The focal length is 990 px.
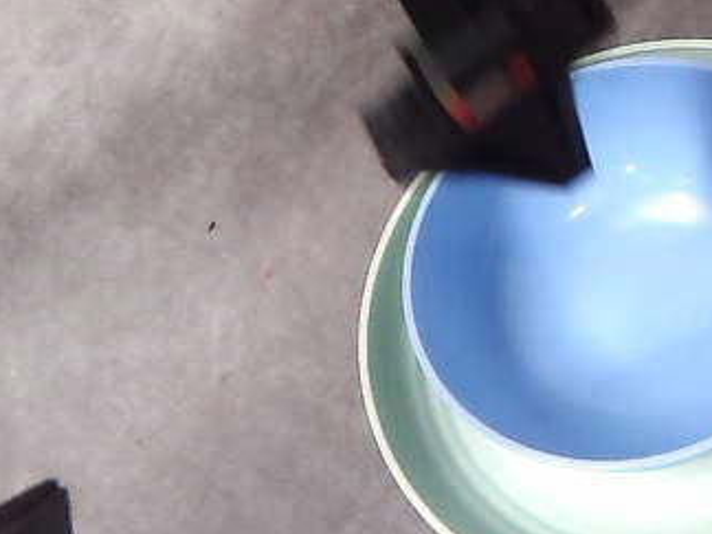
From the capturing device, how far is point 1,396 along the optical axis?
456mm

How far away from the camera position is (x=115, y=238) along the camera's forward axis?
465 mm

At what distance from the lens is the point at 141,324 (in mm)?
437

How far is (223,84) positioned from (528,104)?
236 mm

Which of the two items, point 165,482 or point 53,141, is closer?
point 165,482

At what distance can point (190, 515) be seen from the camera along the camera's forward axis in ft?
1.271

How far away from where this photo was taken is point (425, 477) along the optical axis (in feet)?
1.080

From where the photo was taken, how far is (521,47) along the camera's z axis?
0.256 metres

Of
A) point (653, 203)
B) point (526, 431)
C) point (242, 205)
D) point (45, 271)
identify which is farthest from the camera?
point (45, 271)

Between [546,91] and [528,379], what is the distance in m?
0.106

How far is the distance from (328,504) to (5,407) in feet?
0.560

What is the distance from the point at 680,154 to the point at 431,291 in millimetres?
99

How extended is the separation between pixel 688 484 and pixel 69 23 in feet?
1.328

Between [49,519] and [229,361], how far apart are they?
288mm

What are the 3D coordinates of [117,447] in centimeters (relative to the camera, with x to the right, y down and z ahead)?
(-9.7, 7.4, 41.6)

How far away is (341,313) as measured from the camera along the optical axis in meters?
0.395

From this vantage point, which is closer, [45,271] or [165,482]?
[165,482]

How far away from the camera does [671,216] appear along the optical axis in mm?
345

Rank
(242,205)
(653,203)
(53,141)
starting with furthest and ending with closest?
(53,141)
(242,205)
(653,203)

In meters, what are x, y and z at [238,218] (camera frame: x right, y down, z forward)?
(-0.051, -0.021, 0.437)

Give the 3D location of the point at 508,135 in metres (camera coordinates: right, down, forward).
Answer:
(0.044, -0.038, 0.281)

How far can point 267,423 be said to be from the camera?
1.277ft

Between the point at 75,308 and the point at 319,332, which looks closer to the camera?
the point at 319,332
